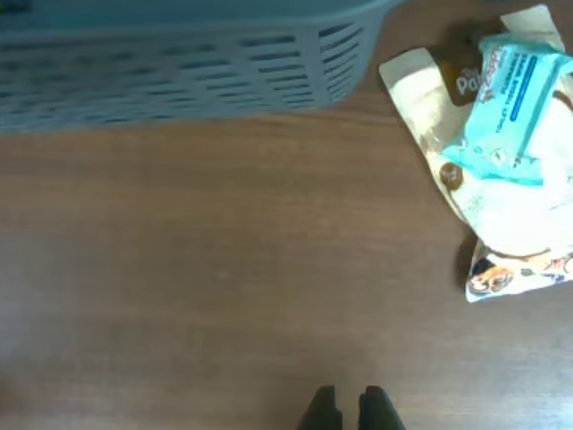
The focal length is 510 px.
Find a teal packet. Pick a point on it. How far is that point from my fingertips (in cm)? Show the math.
Where the fingertips would meet: at (352, 411), depth ≈ 9.5 cm
Teal packet: at (524, 67), depth ≈ 37.4 cm
Ahead = object depth - fingertip depth = 37.4 - 9.5 = 27.9 cm
Right of the fingertips ≈ 12.5 cm
Down from the fingertips ≈ -14.8 cm
Straight-line distance = √(ahead² + right² + down²) = √(27.9² + 12.5² + (-14.8)²) = 34.0 cm
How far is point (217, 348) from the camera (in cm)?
43.4
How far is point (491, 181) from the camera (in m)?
0.410
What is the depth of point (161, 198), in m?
0.442
